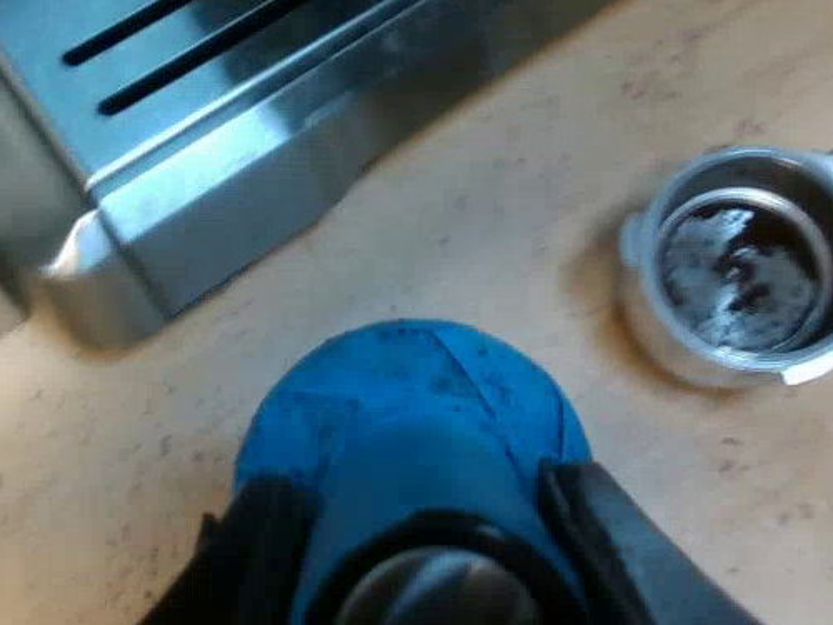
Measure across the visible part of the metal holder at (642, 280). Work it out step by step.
Real size ~ 6.3 cm
Edge pixels: (748, 147), (748, 385)
Size in the image = 385 - 147 = 238 px
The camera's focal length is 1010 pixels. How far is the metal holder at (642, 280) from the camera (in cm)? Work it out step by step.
Depth = focal length * real size / size in the image = 1010 * 6.3 / 238 = 26.7 cm
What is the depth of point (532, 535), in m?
0.089
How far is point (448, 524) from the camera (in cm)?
8.4
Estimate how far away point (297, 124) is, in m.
0.249
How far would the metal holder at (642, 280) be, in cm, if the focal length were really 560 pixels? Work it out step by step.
Depth = focal length * real size / size in the image = 560 * 6.3 / 238 = 14.8 cm
